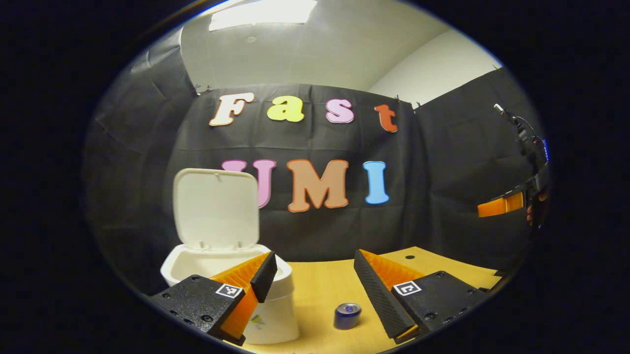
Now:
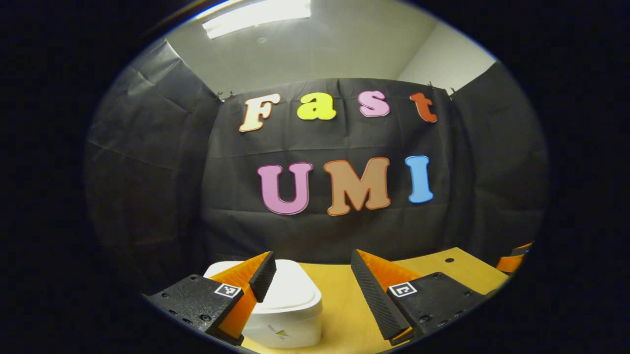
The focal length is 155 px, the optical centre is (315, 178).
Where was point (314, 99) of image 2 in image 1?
[285, 102]
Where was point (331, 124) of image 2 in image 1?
[298, 126]
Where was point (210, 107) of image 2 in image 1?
[186, 99]
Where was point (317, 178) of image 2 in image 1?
[280, 175]
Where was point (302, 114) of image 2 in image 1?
[272, 115]
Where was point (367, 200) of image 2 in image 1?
[326, 199]
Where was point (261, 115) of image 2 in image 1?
[232, 111]
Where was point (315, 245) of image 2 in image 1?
[275, 241]
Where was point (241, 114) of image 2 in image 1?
[213, 108]
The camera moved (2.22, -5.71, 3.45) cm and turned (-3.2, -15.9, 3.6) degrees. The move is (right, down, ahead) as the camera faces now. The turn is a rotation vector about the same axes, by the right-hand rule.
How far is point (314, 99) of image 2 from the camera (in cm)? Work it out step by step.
Same point in image 1: (285, 102)
Lens distortion: too large to triangulate
Depth ≈ 87.2 cm
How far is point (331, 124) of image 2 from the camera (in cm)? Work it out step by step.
Same point in image 1: (298, 126)
Lens distortion: too large to triangulate
Depth ≈ 81.5 cm
